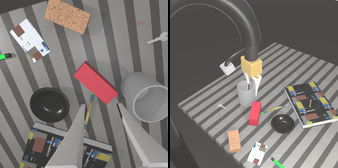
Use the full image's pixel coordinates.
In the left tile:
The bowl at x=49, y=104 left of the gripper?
Yes.
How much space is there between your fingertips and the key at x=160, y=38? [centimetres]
23.6 centimetres.
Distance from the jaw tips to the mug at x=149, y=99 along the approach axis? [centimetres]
12.5 centimetres.
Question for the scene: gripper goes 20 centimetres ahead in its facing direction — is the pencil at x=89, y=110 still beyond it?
No.
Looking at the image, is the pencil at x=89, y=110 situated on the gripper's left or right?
Left.
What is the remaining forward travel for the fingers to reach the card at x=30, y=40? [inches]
6.2 inches.
